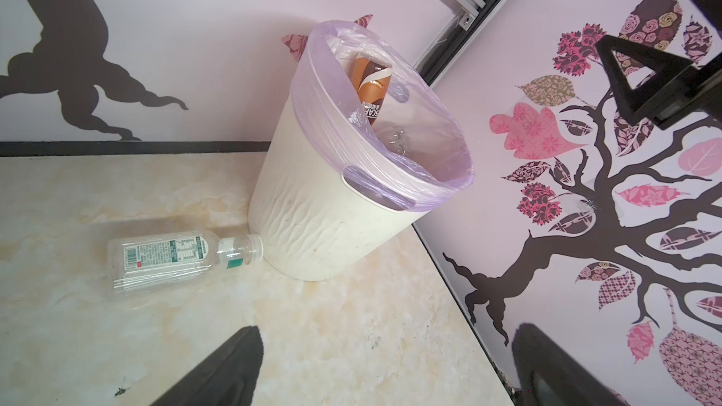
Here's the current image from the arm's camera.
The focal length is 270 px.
1. What's the straight-line gap from fingertip to the bin near column 330, row 218?
9.3 in in a straight line.
